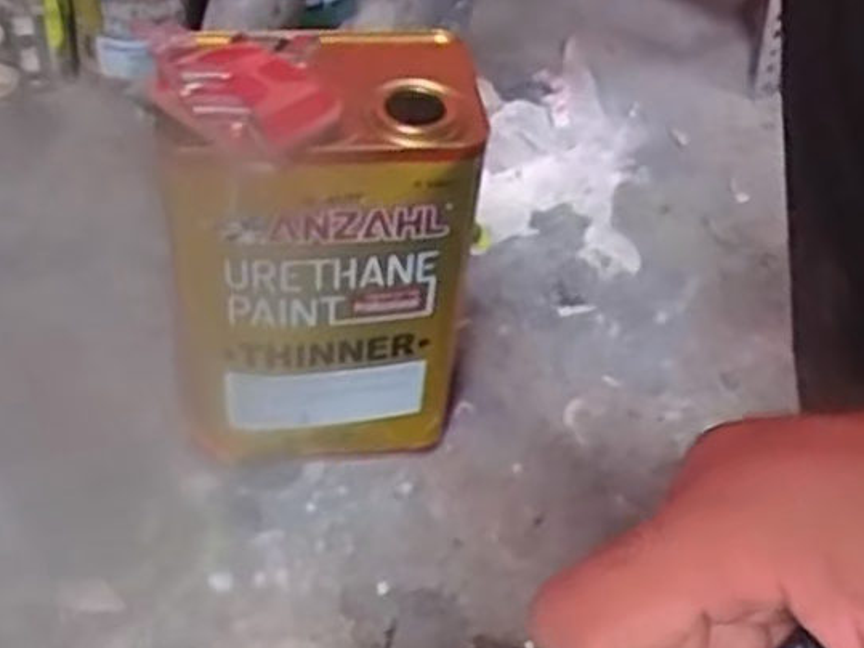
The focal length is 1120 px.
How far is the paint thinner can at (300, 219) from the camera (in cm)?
66.3
